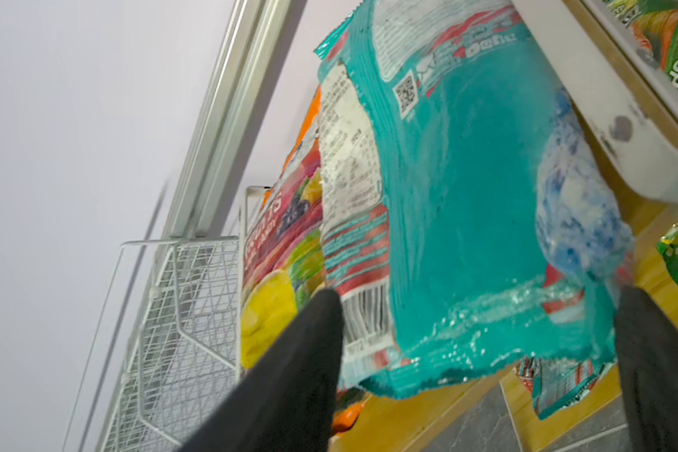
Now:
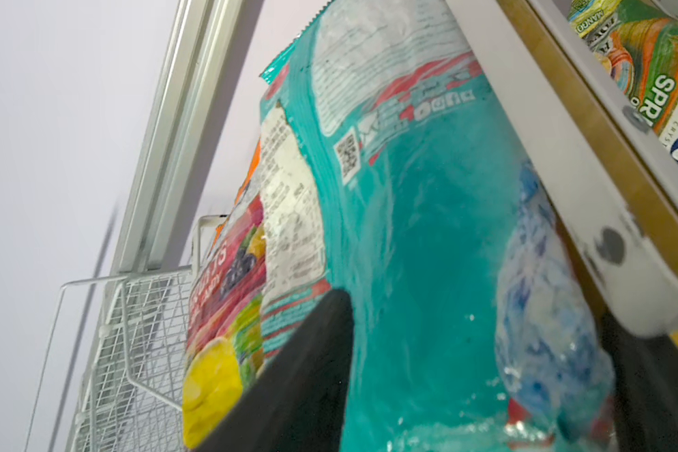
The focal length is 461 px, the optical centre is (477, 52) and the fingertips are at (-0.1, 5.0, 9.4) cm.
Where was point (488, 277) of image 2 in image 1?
[529, 170]
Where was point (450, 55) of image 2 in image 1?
[495, 7]
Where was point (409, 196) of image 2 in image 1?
[462, 115]
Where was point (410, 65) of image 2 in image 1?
[461, 16]
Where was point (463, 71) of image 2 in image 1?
[506, 20]
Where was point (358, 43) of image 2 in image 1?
[414, 3]
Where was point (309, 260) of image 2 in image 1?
[366, 192]
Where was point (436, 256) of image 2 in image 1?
[486, 158]
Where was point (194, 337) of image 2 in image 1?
[251, 274]
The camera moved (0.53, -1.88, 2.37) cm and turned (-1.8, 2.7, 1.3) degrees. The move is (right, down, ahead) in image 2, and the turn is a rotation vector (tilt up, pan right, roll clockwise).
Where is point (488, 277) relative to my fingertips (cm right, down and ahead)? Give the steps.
In image 1: (529, 170)
Lens distortion: small
Without the rotation = (529, 170) rotated by (1.8, -2.7, -1.3) degrees = (509, 153)
Parallax in y = 153 - 277 = -124 px
Pixels from centre = 153 - 52 = 101 px
Depth = (focal length * move down - pixels from centre * move ahead) / parallax = (461 * (-1.88) - 101 * 2.37) / (-124) = (-866.68 - 239.37) / (-124) = -1106.05 / (-124) = 8.9 cm
Right of the camera ≈ 0.2 cm
Down from the camera ≈ 4.1 cm
From the fingertips = (right, down, depth) - fingertips = (0.2, 4.1, 8.9) - (-0.1, 5.0, 9.4) = (0.3, -0.9, -0.5) cm
Is that point where the fingertips would close? maybe
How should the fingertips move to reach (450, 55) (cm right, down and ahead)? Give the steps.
In image 1: (495, 7)
Lens distortion: small
Without the rotation = (495, 7) rotated by (1.8, -2.7, -1.3) degrees = (472, -8)
Parallax in y = -8 - 55 = -63 px
Pixels from centre = -8 - 52 = -60 px
Depth = (focal length * move down - pixels from centre * move ahead) / parallax = (461 * (-1.88) - (-60) * 2.37) / (-63) = (-866.68 - (-142.2)) / (-63) = -724.48 / (-63) = 11.5 cm
Right of the camera = (x - centre x) * depth / focal length = (450 - 477) * 11.5 / 461 = -0.7 cm
Down from the camera = (y - centre y) * depth / focal length = (55 - 52) * 11.5 / 461 = 0.1 cm
From the fingertips = (right, down, depth) - fingertips = (-0.7, 0.1, 11.5) - (-0.1, 5.0, 9.4) = (-0.6, -4.9, 2.1) cm
Is that point where the fingertips would close? no
